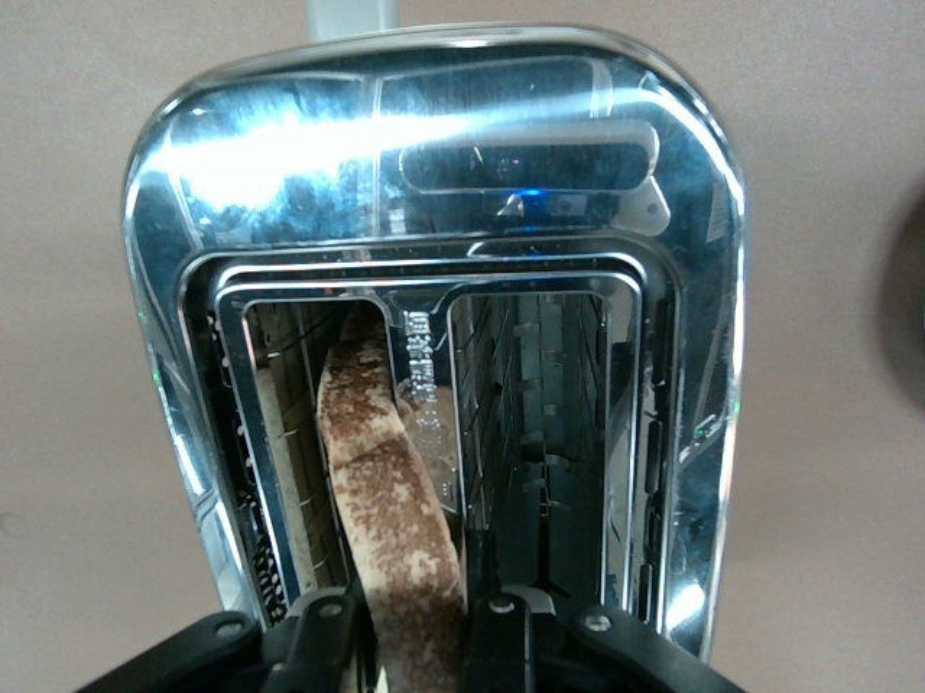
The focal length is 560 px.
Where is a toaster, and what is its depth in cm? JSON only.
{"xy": [522, 191], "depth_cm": 12.3}
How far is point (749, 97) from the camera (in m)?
0.273
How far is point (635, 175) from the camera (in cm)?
12.0
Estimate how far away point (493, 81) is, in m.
0.116
